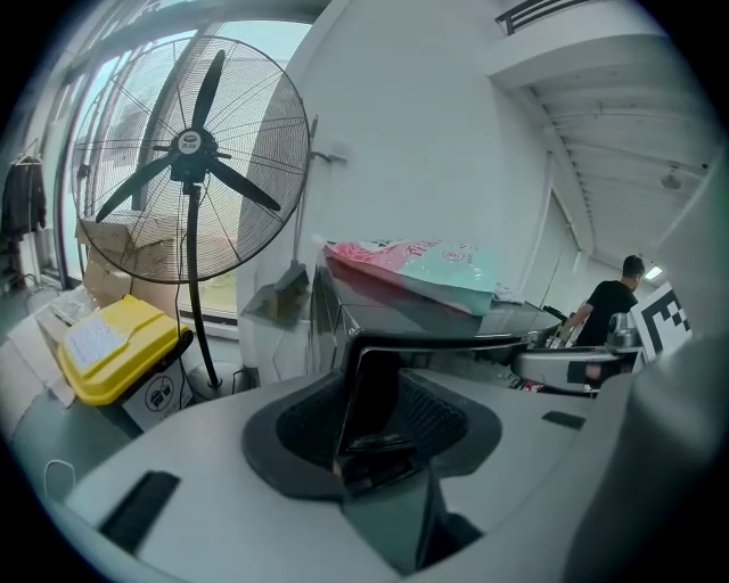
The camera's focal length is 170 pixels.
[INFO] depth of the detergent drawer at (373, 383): 11.3 cm
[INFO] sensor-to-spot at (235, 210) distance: 53.2 cm
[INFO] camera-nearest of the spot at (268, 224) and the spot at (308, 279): the spot at (268, 224)
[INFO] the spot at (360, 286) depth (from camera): 17.8 cm
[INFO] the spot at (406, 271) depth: 18.3 cm
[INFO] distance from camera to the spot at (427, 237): 91.4 cm
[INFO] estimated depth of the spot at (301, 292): 73.7 cm
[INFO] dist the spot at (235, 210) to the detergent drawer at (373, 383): 75.2 cm
